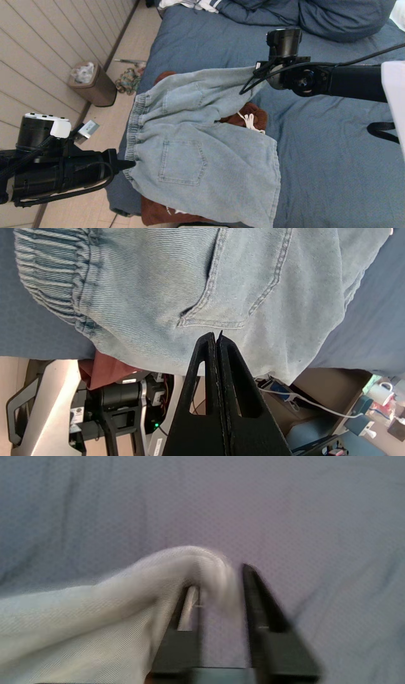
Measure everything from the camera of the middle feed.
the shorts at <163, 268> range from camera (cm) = 19.0
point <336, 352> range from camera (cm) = 62.2
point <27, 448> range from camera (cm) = 62.9
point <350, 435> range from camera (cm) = 136.9
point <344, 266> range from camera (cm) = 37.0
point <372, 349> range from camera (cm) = 74.5
